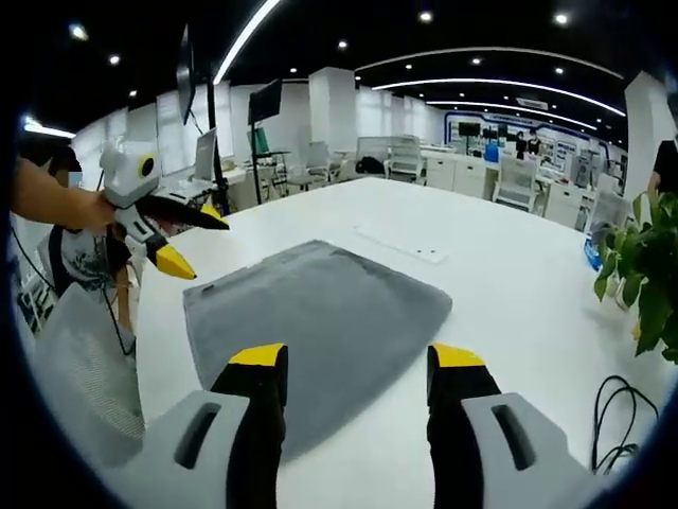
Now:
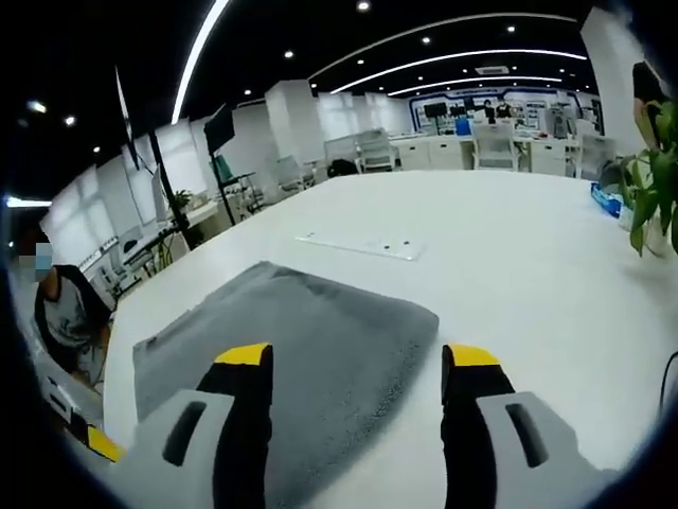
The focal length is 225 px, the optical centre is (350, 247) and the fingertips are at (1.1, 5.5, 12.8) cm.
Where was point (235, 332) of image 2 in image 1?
[298, 294]
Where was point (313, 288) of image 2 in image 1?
[367, 269]
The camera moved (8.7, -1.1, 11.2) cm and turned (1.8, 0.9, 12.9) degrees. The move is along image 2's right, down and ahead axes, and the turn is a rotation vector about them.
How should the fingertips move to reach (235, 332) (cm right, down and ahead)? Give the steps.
In image 1: (298, 294)
Lens distortion: too large to triangulate
Depth by eye: about 25.8 cm
Right of the camera: about -15.4 cm
Down from the camera: about 11.4 cm
From the fingertips = (right, down, depth) - fingertips = (-15.4, 11.4, 25.8) - (1.1, 5.5, 12.8) = (-16.5, 5.9, 13.0) cm
Would the fingertips close on that exact spot? no
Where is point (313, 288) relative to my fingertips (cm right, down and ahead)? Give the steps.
In image 1: (367, 269)
Lens distortion: small
Without the rotation = (367, 269) rotated by (-1.8, -0.9, -12.9) degrees = (369, 272)
Shift in x = 369 - 313 = 56 px
Pixels from centre = 369 - 350 = 19 px
Depth = (focal length * move right - pixels from centre * move ahead) / shift = (225 * 8.7 - 19 * 11.2) / 56 = (1957.5 - 212.8) / 56 = 1744.7 / 56 = 31.2 cm
Right of the camera: about -5.3 cm
Down from the camera: about 5.8 cm
From the fingertips = (right, down, depth) - fingertips = (-5.3, 5.8, 31.2) - (1.1, 5.5, 12.8) = (-6.4, 0.3, 18.4) cm
Would the fingertips close on that exact spot? no
